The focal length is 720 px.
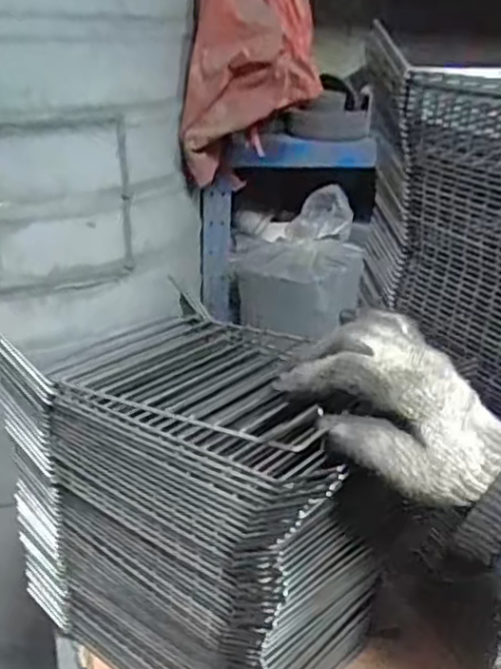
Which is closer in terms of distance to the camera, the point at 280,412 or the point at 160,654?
the point at 280,412

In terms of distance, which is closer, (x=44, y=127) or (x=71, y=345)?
(x=44, y=127)

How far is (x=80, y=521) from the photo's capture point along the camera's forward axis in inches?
22.74

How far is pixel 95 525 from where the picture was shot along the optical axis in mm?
562

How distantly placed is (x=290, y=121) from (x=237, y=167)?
0.191 m

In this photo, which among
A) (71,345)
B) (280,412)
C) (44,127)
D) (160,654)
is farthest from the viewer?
(71,345)

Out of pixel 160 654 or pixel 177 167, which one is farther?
pixel 177 167

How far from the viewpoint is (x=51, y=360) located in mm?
1470

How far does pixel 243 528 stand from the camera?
45.5cm

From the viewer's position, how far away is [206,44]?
1499 mm

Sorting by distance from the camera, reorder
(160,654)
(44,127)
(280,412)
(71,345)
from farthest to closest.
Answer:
(71,345), (44,127), (160,654), (280,412)

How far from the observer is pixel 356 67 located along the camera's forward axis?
217.7 centimetres

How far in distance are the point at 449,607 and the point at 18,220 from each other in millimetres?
1064

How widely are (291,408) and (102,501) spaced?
17.7 centimetres

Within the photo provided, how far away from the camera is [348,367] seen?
45.3 cm

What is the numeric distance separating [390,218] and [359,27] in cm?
152.3

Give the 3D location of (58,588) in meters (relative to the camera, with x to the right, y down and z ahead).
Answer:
(-0.178, 0.234, 0.628)

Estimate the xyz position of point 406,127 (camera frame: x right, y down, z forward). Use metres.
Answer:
(0.127, -0.164, 0.631)

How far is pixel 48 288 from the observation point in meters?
1.446

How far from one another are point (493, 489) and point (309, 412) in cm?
12.7

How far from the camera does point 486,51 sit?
2.287 m

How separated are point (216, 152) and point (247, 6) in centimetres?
27.5

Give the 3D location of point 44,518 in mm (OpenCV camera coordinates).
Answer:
(-181, 161, 607)
